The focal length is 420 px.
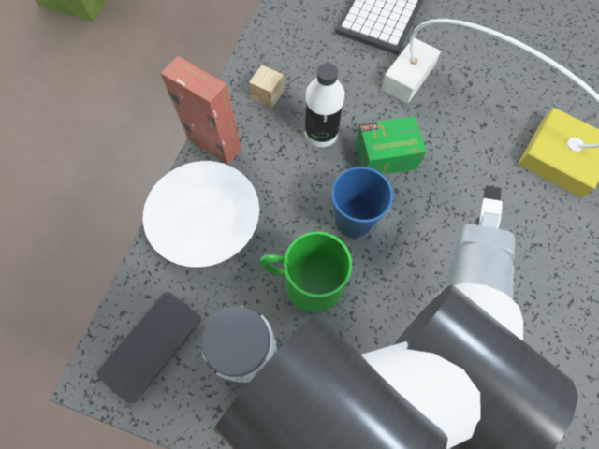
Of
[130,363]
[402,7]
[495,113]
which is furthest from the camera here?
[402,7]

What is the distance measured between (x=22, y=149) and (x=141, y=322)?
140.9cm

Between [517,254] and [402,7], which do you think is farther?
[402,7]

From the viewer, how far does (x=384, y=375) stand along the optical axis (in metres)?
0.279

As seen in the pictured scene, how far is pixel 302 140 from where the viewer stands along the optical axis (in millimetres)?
730

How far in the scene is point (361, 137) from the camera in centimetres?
67.7

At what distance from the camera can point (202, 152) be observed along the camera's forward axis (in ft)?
2.358

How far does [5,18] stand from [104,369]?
2.026m

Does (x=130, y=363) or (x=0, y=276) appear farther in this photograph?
(x=0, y=276)

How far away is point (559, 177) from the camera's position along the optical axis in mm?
684

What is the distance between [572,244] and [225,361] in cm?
55.9

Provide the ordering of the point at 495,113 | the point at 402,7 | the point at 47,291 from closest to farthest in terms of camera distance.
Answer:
the point at 495,113 → the point at 402,7 → the point at 47,291

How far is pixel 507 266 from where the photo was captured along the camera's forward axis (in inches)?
16.22

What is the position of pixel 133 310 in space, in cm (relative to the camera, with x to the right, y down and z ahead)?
(-24.4, 12.6, 61.8)

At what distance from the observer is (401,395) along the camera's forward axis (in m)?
0.268

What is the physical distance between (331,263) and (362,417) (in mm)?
402

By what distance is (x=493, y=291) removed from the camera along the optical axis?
36.6 centimetres

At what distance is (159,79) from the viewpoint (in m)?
1.773

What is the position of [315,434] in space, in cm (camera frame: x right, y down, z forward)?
(0.9, 11.7, 23.5)

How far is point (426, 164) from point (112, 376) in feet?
1.903

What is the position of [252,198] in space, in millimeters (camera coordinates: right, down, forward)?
(-75, -41, 666)

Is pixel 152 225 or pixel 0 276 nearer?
pixel 152 225

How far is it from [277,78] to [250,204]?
0.232 meters
